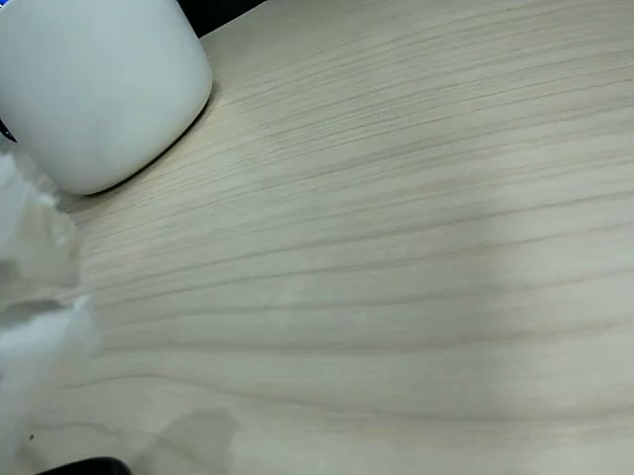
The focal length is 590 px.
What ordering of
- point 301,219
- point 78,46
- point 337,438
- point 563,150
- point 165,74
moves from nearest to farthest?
point 337,438
point 563,150
point 301,219
point 78,46
point 165,74

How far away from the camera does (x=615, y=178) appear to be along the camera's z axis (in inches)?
3.72

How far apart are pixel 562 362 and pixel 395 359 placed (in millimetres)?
27

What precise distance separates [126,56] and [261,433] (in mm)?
135

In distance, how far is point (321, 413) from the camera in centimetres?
8.9

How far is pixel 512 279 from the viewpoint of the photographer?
90 millimetres

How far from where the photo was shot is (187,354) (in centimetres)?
11.4

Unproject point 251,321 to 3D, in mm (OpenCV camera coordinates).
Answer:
(-18, 13, 112)

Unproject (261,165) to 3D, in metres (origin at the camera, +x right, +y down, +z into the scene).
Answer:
(-0.022, -0.023, 0.158)

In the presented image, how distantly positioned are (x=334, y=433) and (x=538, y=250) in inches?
1.71

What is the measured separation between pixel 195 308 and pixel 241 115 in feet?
0.29

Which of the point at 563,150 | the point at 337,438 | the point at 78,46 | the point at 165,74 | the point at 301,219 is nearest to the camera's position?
the point at 337,438

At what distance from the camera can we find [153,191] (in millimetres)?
182

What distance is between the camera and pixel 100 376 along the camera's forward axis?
0.404 feet

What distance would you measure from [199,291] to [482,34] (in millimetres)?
107

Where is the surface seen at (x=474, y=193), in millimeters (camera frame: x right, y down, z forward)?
(25, -11, 110)

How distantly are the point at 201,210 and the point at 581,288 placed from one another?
0.347 feet

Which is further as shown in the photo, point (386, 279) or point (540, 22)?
point (540, 22)

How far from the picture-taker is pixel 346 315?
4.01 inches

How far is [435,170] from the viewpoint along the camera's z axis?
0.394ft

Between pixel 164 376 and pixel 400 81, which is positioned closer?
pixel 164 376

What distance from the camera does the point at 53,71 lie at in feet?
0.52

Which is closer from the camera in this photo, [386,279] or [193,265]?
[386,279]
